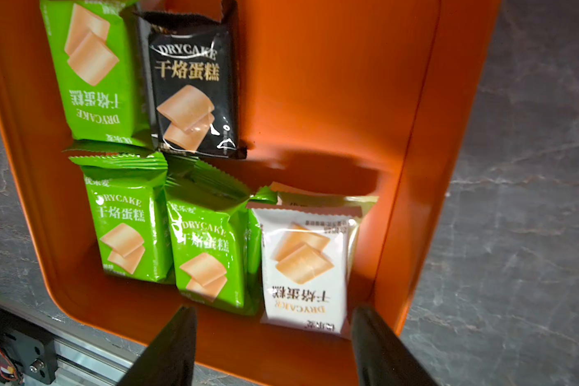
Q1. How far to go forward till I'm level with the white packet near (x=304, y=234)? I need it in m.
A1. Approximately 0.047 m.

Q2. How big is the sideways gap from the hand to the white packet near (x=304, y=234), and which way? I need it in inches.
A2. It's 0.6 in to the right.

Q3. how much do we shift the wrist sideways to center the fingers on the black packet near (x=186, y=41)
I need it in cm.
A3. Looks like 4.1 cm to the left.

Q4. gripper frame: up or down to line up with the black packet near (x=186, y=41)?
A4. You'd move up.

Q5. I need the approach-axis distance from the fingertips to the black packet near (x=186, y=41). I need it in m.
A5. Roughly 0.080 m ahead of the tips.

